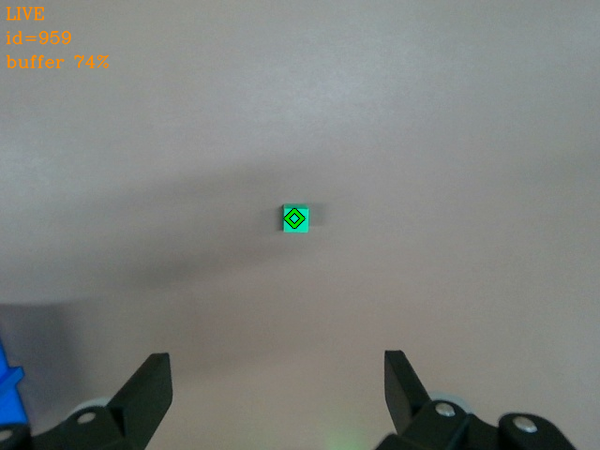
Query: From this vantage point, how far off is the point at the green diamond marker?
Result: approx. 52.5 cm
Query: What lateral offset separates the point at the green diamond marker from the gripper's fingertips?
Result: 0.3 cm to the right
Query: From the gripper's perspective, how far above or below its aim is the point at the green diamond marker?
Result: 3.0 cm up
